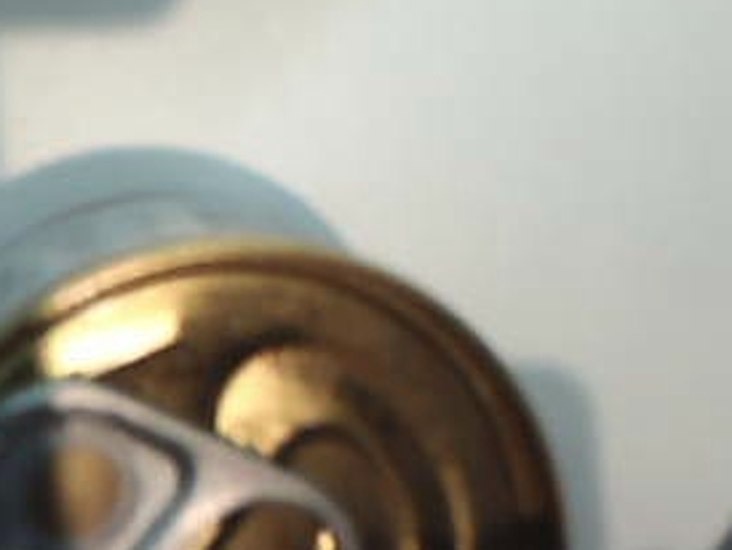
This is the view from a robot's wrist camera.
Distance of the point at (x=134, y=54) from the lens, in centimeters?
11.6

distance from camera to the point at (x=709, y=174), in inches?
5.4

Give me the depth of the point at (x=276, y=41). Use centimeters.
12.0

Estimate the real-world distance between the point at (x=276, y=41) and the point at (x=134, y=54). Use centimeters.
1.4

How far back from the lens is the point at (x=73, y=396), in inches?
3.3

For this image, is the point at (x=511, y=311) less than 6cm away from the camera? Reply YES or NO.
NO.

